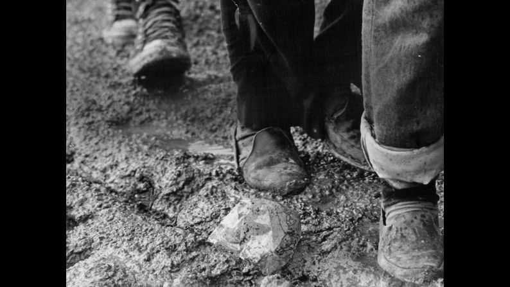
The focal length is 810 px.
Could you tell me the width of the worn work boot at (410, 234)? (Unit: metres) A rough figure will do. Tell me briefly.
Somewhere near 0.1 m.

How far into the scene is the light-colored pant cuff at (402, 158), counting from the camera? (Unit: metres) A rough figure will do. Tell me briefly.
Somewhere near 1.3 m.

